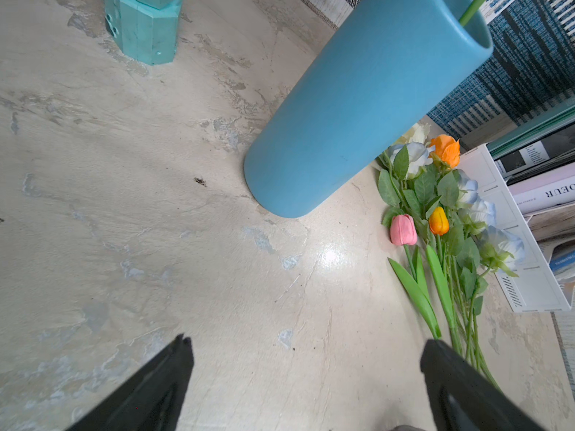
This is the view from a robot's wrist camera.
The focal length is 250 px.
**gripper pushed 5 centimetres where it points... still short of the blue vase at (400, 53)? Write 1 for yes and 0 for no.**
1

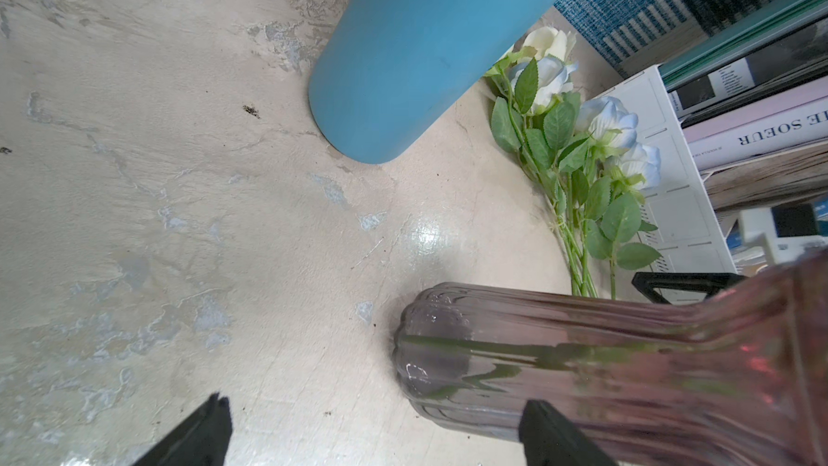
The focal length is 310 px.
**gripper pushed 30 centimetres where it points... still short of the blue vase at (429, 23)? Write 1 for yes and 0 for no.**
0

